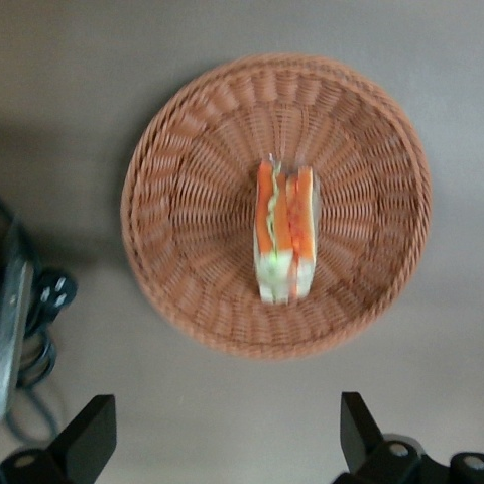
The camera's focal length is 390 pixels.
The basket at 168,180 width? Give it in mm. 290 mm
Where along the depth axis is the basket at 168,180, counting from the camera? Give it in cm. 37.2 cm
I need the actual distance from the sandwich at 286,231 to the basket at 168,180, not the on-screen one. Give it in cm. 13.8 cm
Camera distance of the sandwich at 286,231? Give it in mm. 309 mm
